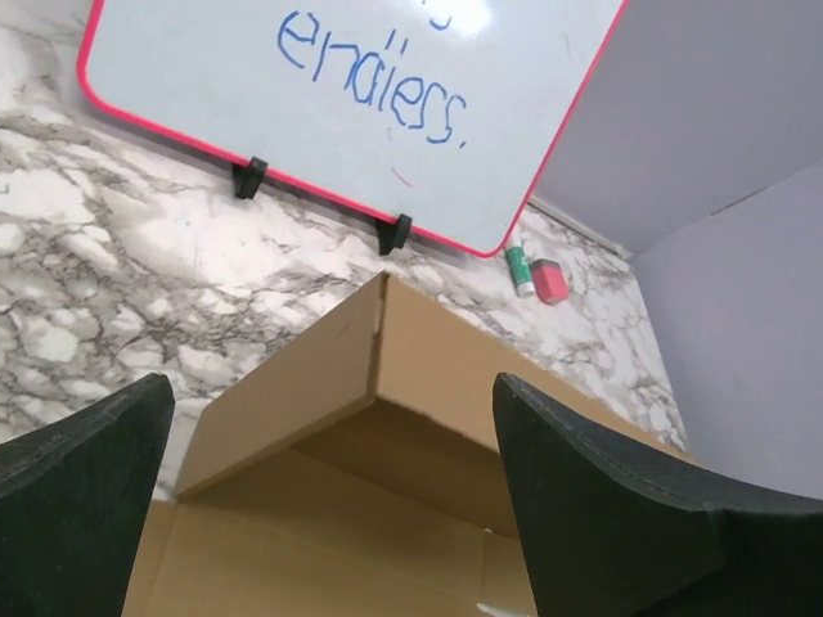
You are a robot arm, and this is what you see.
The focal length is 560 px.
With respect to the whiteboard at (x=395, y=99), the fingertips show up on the left side of the frame.
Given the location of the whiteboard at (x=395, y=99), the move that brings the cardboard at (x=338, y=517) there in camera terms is 0.044 metres right, 0.319 metres up and 0.080 metres forward.
